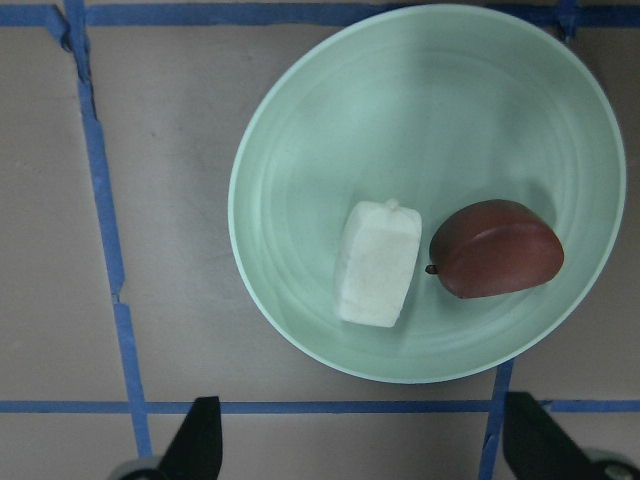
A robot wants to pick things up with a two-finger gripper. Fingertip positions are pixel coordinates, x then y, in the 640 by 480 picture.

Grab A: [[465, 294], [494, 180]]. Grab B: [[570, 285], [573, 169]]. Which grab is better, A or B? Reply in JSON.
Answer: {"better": "A", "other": "misses"}

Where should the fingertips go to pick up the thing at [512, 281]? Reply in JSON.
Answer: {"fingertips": [[493, 159], [505, 302]]}

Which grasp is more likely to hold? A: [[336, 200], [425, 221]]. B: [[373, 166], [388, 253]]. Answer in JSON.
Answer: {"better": "A", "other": "finger_hits_object"}

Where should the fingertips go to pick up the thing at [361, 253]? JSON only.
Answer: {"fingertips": [[316, 236], [421, 258]]}

